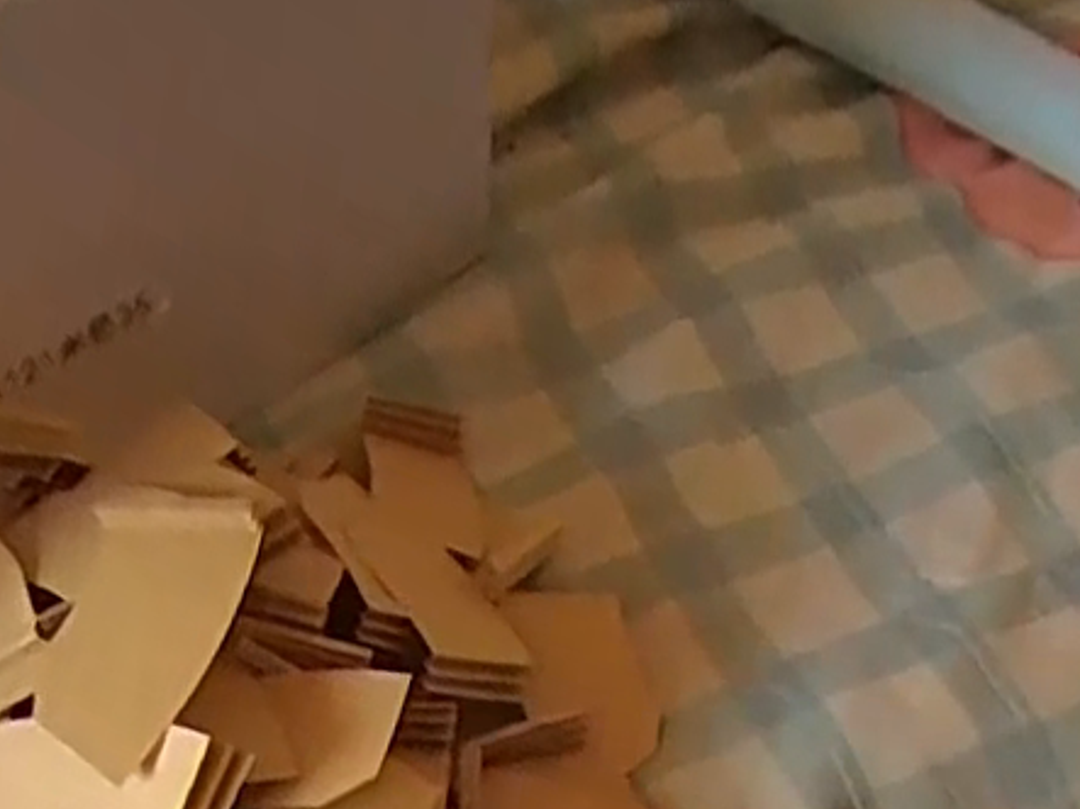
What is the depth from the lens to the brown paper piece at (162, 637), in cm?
22.9
